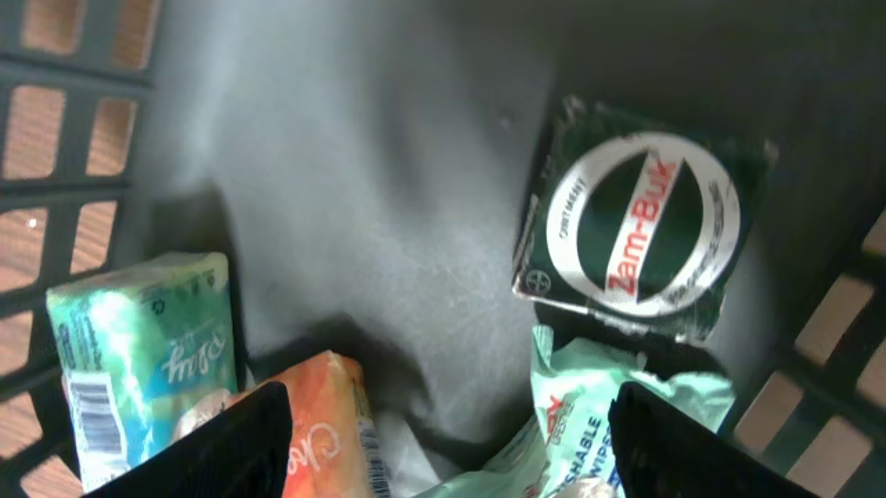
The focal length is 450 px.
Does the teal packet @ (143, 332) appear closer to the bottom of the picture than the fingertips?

no

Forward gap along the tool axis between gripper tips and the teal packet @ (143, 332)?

4.0 cm

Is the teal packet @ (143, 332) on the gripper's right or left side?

left

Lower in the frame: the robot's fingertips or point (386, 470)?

point (386, 470)

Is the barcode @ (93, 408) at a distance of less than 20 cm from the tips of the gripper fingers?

yes

